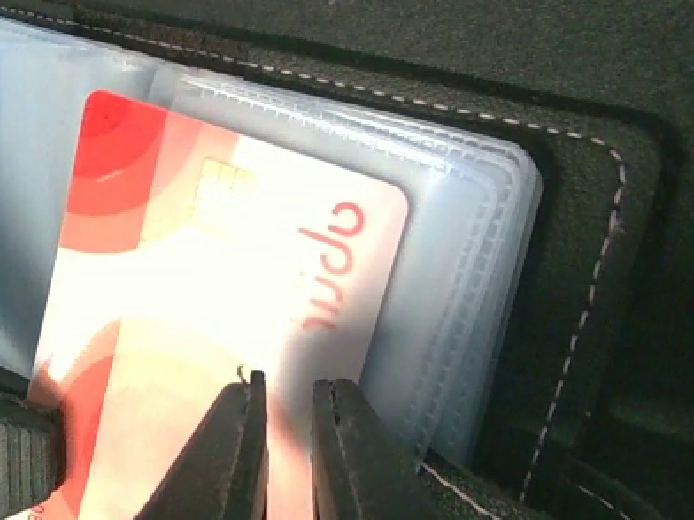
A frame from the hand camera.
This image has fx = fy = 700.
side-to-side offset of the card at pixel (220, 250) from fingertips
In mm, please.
11 millimeters to the left
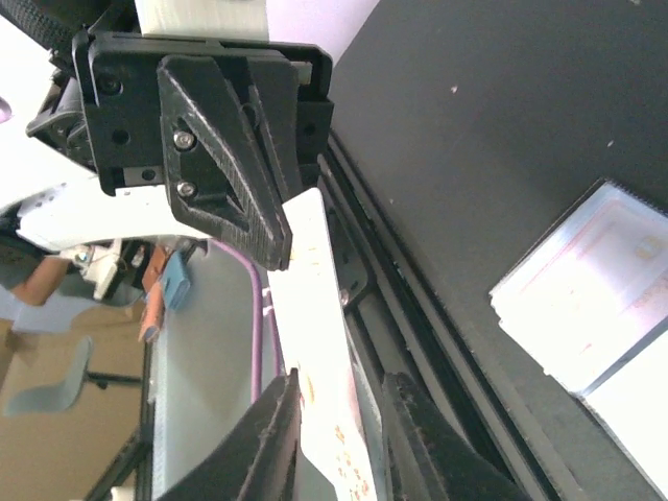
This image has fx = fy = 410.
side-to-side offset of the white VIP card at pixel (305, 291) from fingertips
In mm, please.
10 millimeters to the left
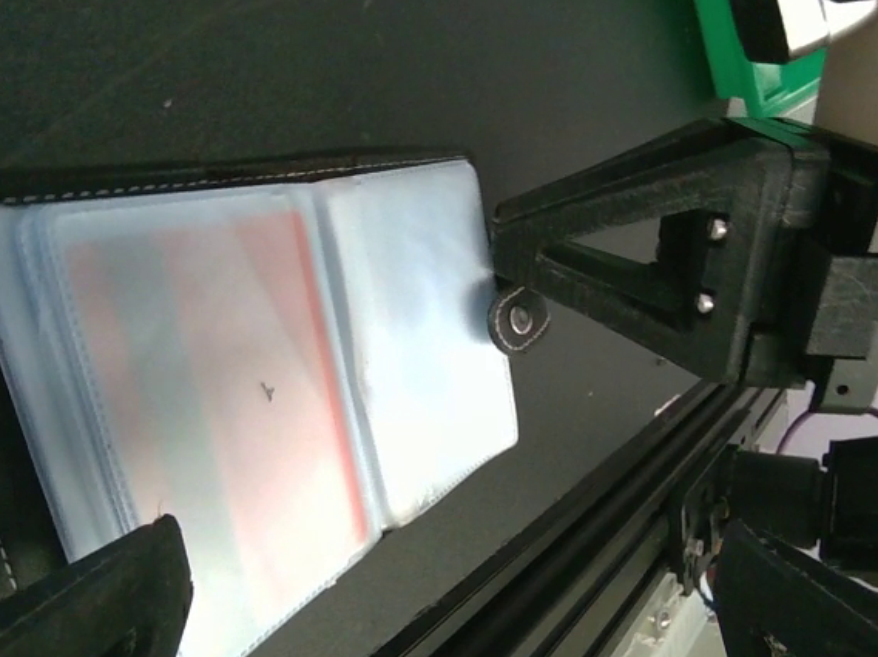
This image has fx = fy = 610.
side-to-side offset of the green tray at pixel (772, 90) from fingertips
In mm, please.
209 millimeters to the right
